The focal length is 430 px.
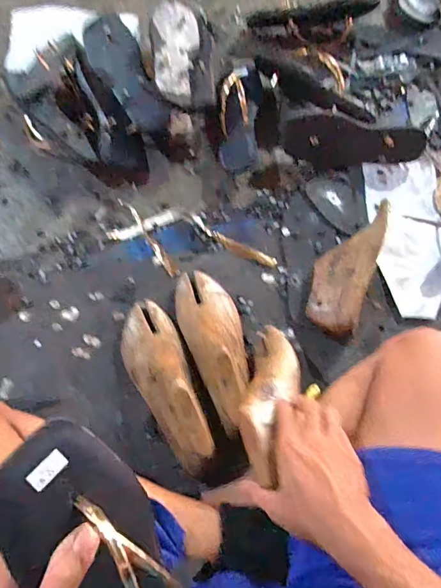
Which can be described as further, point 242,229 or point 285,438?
point 242,229

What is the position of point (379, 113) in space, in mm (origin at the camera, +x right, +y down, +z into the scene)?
(301, -342, 816)

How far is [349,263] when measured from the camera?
62.2cm

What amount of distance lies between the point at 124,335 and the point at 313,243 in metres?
0.33

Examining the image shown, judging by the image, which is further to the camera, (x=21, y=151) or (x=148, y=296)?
(x=21, y=151)

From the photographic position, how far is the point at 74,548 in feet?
0.87

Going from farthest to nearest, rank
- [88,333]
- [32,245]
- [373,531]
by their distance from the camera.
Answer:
[32,245], [88,333], [373,531]

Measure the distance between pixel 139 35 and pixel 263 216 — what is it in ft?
1.35

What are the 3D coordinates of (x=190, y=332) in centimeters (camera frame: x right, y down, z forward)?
(-4.0, 5.2, 58.2)

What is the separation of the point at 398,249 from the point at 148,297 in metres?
0.41

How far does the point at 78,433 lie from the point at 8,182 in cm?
55.8

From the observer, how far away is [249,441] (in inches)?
18.37

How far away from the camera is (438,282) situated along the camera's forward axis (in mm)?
657

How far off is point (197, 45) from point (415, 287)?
0.54 meters

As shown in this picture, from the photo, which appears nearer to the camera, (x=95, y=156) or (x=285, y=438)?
(x=285, y=438)

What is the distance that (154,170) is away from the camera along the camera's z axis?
0.74 meters

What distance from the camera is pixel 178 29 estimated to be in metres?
0.73

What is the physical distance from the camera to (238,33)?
0.86 m

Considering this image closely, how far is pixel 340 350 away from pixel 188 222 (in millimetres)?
311

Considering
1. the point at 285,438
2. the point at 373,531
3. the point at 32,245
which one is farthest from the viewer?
the point at 32,245

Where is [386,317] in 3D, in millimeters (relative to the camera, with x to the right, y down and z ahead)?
(247, 35, 640)

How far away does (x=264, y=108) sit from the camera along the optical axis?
2.600 feet

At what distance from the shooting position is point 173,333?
59.8 centimetres
